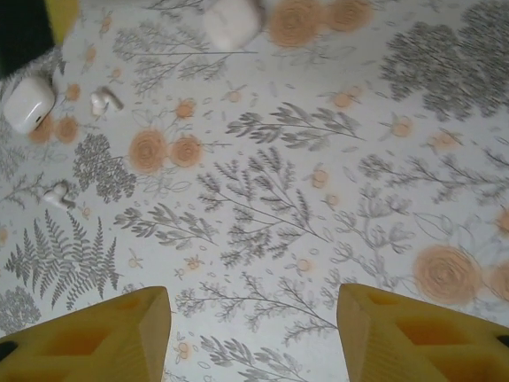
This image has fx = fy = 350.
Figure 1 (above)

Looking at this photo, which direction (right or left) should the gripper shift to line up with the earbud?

Left.

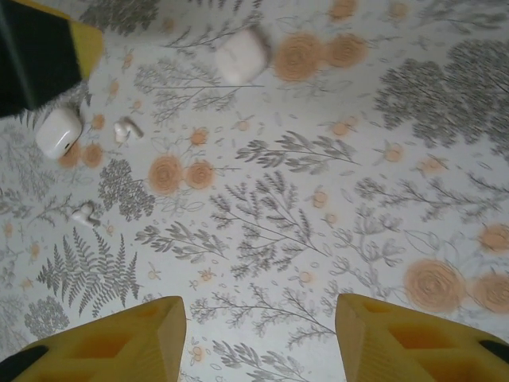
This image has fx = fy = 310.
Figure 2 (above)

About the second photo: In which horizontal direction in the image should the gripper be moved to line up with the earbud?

Left.

